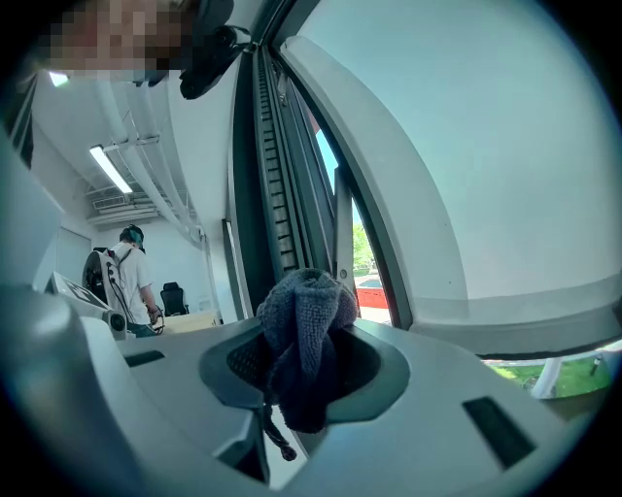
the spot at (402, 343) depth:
0.06 m
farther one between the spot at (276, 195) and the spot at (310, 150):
the spot at (310, 150)
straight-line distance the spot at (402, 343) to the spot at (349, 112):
0.32 m
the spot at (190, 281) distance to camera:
2.42 m
